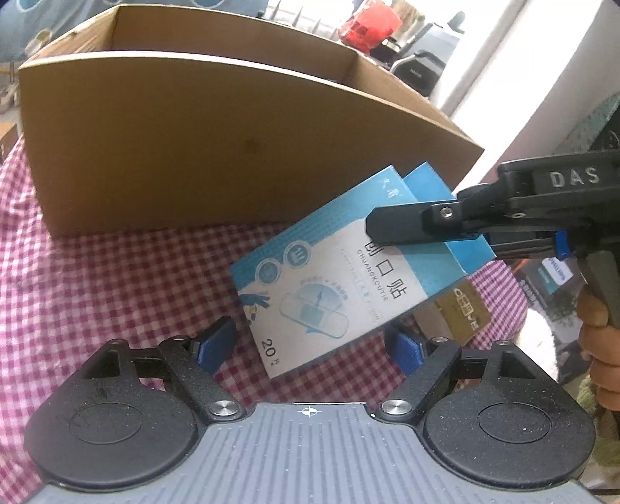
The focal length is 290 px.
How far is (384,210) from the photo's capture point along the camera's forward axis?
0.11m

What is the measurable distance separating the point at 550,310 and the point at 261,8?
1.80 m

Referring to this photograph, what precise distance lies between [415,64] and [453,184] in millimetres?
1053

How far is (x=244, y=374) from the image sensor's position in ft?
0.45

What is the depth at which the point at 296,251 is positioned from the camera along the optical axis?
127 millimetres

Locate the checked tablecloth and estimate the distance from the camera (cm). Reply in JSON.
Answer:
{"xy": [97, 279], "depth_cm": 12.8}

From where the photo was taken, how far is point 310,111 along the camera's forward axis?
5.38 inches

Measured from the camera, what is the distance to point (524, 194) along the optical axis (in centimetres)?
6.4

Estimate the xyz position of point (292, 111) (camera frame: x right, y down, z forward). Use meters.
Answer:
(-0.010, -0.071, 0.132)

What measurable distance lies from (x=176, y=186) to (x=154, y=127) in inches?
1.55

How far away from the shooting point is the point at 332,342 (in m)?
0.11

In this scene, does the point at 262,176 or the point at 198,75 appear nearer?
the point at 198,75

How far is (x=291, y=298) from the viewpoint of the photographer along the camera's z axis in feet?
0.40

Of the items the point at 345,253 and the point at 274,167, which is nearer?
the point at 345,253

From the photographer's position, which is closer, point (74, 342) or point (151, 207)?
point (74, 342)

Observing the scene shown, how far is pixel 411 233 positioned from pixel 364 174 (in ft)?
0.33

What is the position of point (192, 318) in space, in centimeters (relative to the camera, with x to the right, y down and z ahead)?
(-6.4, 3.4, 14.4)

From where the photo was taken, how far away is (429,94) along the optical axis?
107.8cm

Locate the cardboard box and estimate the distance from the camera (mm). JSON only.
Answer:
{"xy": [194, 155], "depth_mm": 130}
